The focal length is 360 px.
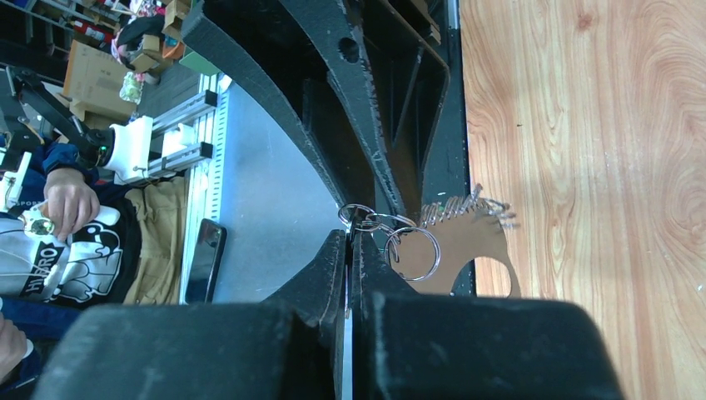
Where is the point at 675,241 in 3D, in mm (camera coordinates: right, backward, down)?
(243, -263, 32)

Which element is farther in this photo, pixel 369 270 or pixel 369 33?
pixel 369 33

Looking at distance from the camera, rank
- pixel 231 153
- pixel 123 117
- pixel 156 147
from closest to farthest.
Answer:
pixel 231 153 < pixel 156 147 < pixel 123 117

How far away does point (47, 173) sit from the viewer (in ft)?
2.54

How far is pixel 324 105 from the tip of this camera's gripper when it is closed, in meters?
0.06

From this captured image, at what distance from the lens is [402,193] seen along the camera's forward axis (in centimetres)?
15.0

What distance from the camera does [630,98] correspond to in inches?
11.56

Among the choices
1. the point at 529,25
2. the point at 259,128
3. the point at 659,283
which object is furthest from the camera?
the point at 259,128

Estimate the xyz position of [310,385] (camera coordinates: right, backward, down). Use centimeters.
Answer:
(-0.6, -5.2, 2.7)

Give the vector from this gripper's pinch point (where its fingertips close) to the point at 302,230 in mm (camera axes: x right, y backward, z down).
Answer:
(-61, -365, 29)

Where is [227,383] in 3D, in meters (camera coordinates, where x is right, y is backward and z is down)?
(-0.010, -0.030, 0.016)

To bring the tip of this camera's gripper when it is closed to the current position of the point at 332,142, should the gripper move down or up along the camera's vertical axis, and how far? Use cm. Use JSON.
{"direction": "up", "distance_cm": 4.4}

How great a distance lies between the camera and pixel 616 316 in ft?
0.91

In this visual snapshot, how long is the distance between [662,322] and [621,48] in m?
0.22

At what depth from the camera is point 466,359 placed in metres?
0.03

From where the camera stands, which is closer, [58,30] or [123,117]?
[123,117]

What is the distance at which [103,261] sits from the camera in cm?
82.8

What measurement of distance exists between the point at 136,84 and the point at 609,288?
414.2cm

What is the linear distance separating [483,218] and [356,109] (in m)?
0.10

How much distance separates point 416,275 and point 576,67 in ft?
0.93

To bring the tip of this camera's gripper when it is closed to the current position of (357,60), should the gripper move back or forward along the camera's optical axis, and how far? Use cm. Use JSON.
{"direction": "back", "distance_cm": 1.9}

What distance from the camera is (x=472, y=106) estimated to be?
382 mm

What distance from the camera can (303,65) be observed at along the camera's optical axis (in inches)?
6.38

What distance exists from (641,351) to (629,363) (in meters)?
0.01

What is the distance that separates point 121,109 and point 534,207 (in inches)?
159.63

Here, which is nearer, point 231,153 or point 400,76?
point 400,76

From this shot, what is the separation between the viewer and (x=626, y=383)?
0.881 ft
